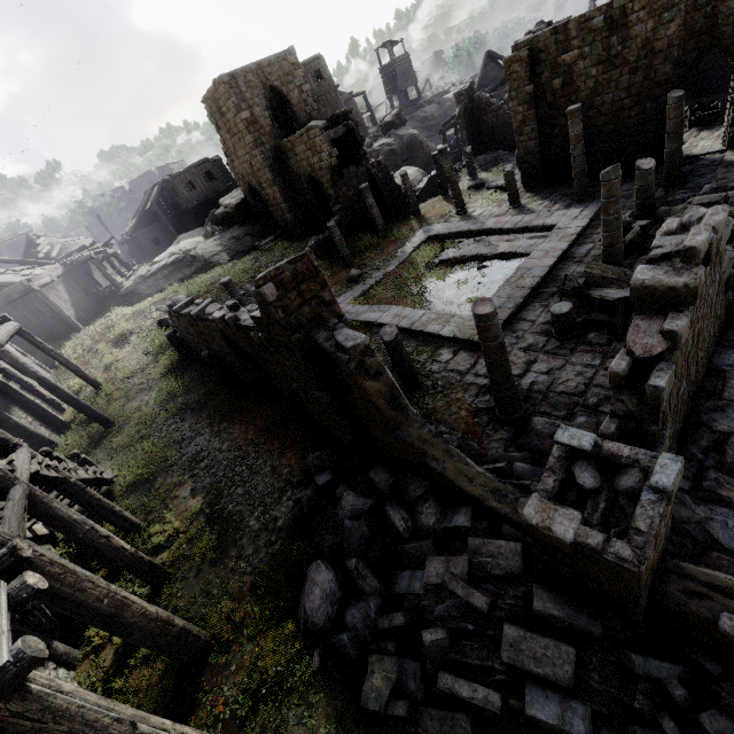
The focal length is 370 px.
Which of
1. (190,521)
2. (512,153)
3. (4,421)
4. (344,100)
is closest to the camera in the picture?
(190,521)

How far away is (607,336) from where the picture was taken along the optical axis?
10203 mm

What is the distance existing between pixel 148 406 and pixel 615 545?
18.2 meters

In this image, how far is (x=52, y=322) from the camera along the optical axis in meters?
25.0

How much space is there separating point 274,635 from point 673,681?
242 inches

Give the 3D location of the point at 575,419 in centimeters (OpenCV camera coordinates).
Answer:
(489, 123, 862)

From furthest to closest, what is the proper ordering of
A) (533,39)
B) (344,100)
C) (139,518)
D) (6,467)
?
1. (344,100)
2. (533,39)
3. (139,518)
4. (6,467)

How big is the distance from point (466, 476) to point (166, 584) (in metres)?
7.45

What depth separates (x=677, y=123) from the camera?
1388 cm

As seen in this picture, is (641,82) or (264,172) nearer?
(641,82)

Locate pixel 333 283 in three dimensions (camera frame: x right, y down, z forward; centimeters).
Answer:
(-194, -476, 2103)

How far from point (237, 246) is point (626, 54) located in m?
26.5

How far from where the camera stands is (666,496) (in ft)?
13.8

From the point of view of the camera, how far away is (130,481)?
493 inches

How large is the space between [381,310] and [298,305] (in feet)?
31.7

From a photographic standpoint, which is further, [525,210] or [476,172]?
[476,172]

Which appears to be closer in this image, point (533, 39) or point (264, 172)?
point (533, 39)

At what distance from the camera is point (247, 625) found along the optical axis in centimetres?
732

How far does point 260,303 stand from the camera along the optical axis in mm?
6734

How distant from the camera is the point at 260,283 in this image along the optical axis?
635 cm

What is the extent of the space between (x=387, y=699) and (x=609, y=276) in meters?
12.3

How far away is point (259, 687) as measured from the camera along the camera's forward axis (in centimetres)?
638

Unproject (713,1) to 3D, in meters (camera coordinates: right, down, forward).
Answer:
(12.67, -13.34, 13.41)
